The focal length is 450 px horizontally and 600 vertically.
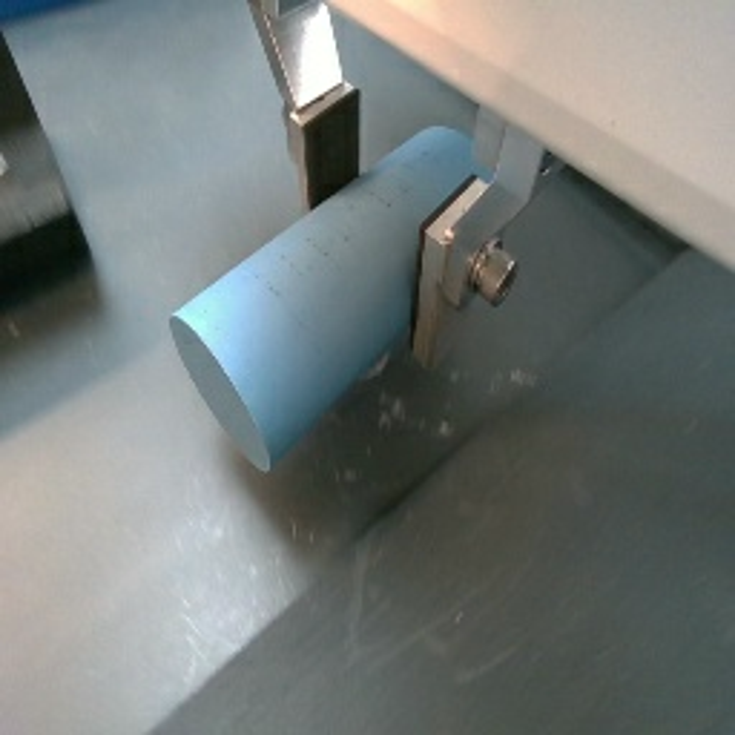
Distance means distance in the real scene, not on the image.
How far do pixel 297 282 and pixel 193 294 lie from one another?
0.261ft

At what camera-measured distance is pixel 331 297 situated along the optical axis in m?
0.116

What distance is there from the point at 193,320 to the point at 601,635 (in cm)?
9.7

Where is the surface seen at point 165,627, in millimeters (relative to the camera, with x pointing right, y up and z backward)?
(-53, -53, -121)

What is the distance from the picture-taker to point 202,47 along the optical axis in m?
0.271

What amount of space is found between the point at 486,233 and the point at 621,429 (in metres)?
0.049

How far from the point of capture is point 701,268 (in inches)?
6.40

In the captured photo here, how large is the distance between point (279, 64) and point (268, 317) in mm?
59

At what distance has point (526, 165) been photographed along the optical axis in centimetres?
10.1

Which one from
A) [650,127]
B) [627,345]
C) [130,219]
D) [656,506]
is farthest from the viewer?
[130,219]

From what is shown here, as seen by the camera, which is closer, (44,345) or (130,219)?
(44,345)

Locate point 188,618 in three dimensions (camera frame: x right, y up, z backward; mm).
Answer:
(-47, -52, -122)

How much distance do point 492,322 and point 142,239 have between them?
5.85 inches

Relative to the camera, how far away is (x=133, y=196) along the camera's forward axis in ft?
0.668

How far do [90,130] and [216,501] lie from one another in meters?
0.178

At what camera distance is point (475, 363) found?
0.167m

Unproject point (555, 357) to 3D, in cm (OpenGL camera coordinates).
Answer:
(7.5, 0.3, -17.0)

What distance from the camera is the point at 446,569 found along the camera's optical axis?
0.324ft

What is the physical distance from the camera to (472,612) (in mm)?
86

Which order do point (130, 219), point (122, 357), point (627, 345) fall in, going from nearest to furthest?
point (627, 345) < point (122, 357) < point (130, 219)

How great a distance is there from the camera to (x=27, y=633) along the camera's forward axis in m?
0.119

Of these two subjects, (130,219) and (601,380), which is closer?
(601,380)

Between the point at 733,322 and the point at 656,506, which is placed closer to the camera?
the point at 656,506
